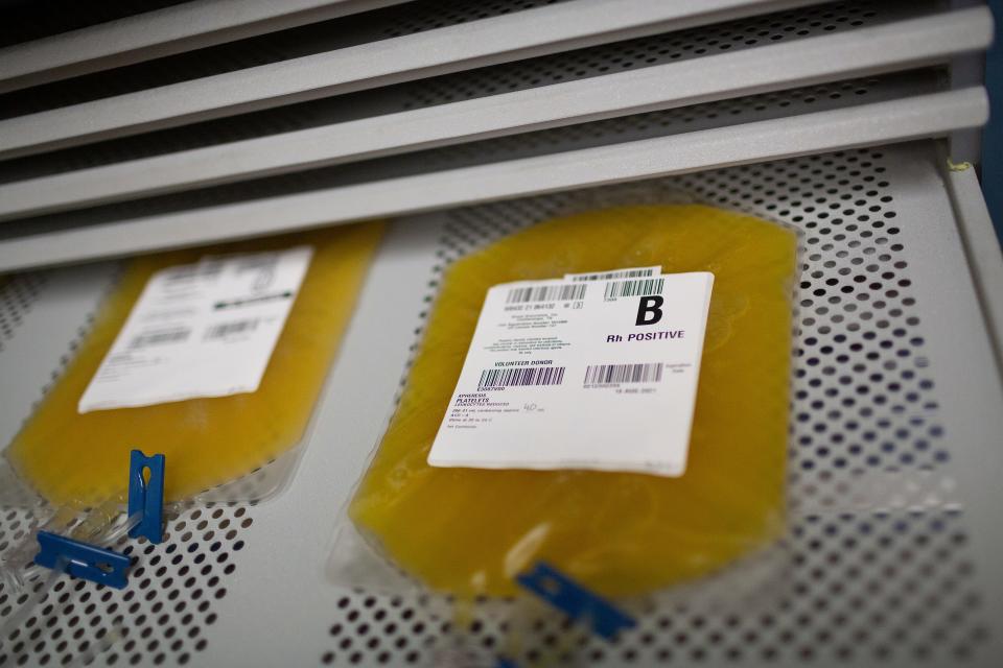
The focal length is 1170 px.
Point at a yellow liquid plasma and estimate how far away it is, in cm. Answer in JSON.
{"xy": [600, 503], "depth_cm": 40.9}
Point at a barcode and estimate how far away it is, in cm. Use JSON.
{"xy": [521, 376], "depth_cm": 45.2}
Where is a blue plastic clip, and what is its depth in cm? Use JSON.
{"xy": [575, 600], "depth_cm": 38.9}
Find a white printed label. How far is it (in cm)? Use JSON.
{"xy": [581, 376], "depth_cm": 44.2}
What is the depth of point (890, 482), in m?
0.393
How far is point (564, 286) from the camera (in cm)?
48.2
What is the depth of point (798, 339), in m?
0.437
